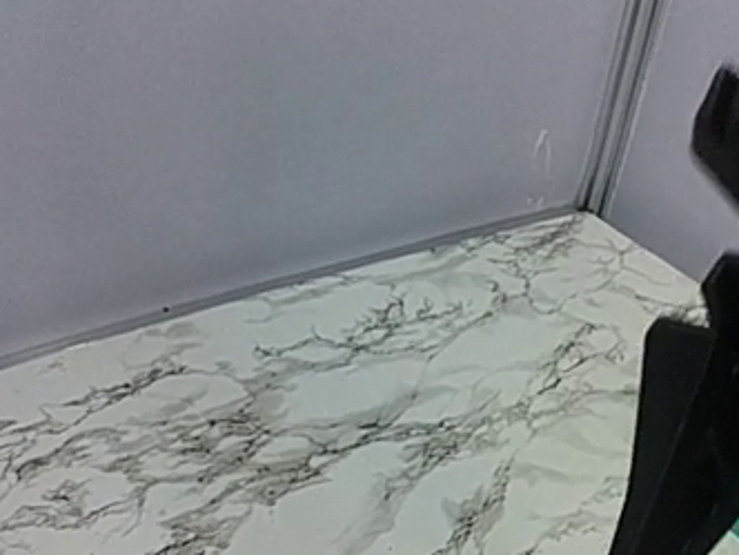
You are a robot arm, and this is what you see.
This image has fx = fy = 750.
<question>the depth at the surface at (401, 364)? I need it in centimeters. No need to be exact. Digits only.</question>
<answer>61</answer>
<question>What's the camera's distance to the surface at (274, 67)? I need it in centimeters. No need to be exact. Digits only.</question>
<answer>61</answer>
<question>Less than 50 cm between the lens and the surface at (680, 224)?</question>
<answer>no</answer>
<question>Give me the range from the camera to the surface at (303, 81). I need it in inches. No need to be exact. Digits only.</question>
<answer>25</answer>
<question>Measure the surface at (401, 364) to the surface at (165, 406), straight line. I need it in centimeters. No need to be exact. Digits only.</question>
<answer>19</answer>
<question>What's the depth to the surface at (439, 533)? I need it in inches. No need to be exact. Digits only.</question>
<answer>18</answer>
